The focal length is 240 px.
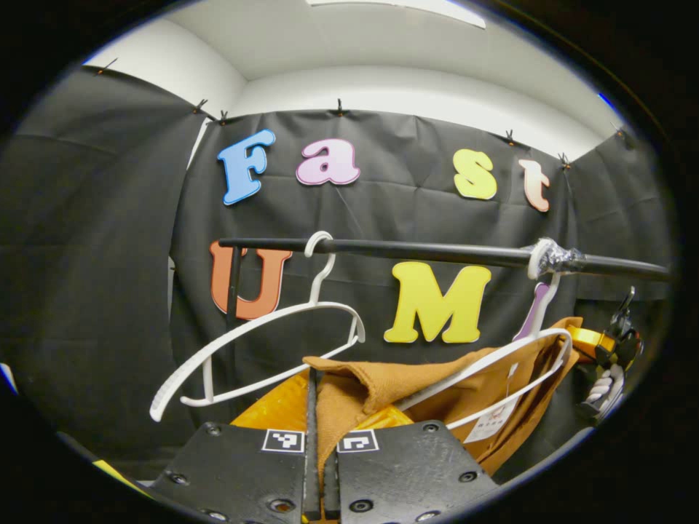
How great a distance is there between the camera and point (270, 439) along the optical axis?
54 mm

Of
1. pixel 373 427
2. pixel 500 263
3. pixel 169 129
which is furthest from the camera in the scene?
pixel 169 129

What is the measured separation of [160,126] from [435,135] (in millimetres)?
1016

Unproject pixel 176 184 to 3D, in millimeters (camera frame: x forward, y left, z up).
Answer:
(636, 616, 328)

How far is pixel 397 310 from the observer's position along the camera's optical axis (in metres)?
0.65

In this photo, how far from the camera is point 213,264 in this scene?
2.302ft

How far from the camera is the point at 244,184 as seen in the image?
27.75 inches

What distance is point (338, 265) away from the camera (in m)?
0.67

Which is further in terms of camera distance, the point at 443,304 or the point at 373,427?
the point at 443,304

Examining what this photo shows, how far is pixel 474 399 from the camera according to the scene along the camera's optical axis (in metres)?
0.14

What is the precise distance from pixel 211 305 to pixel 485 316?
903 mm

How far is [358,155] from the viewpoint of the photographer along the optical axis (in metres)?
0.70

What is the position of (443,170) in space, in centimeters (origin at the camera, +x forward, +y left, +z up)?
(68.0, -31.4, 34.1)

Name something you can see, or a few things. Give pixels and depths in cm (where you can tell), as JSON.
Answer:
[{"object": "brown garment", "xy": [368, 386]}, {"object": "paper tag", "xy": [485, 428]}, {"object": "black rail", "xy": [427, 252], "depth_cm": 18.8}, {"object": "white hanger", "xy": [480, 365]}]

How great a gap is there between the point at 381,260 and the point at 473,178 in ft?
1.50

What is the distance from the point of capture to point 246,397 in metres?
0.63

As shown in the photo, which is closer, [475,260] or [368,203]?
[475,260]

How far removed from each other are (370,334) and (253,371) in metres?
0.41
